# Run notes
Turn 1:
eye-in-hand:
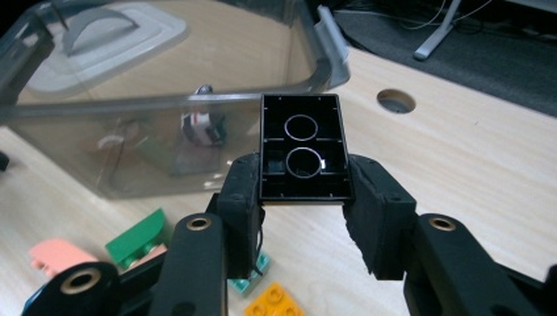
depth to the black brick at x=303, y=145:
9.8 centimeters.
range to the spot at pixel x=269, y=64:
32.0 centimeters.
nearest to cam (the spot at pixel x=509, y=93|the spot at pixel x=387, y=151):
The spot at pixel x=387, y=151.
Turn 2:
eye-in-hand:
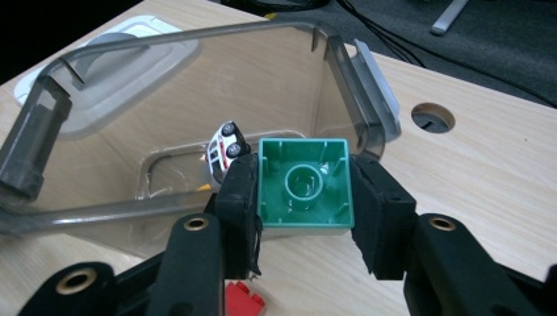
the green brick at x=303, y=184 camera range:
11.2 centimeters.
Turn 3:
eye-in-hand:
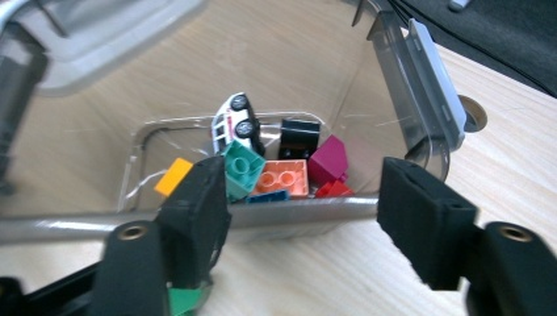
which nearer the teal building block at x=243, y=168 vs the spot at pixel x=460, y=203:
The spot at pixel x=460, y=203.
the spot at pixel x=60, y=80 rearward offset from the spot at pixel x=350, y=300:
4.5 centimeters.
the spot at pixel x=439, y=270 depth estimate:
7.1 centimeters.
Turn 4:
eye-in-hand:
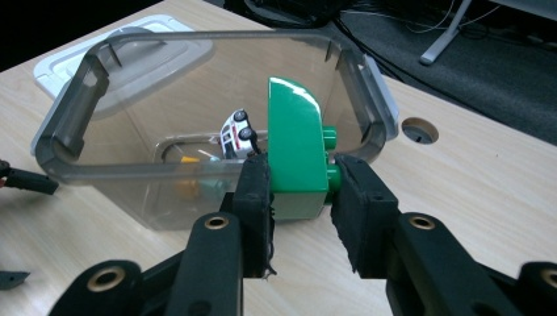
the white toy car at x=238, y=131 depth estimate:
31.0 centimeters.
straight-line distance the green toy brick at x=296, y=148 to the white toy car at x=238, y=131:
21.9 centimeters.
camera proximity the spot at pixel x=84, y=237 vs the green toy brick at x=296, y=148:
The green toy brick at x=296, y=148.
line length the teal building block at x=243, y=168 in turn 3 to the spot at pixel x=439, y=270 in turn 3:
16.2 centimeters.
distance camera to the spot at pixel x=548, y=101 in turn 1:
137.8 centimeters.
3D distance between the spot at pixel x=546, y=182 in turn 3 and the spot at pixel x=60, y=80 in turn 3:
47.1 centimeters.
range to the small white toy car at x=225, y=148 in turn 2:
27.5 centimeters.
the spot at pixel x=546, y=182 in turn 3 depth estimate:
27.3 centimeters.
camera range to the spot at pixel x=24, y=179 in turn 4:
28.1 centimeters.
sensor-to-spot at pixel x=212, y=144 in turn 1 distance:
21.6 centimeters.
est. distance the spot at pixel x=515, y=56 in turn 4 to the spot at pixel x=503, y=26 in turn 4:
29.8 centimeters.
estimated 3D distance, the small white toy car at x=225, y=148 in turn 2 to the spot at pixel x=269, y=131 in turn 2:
7.9 centimeters.
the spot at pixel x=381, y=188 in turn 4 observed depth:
7.8 centimeters.
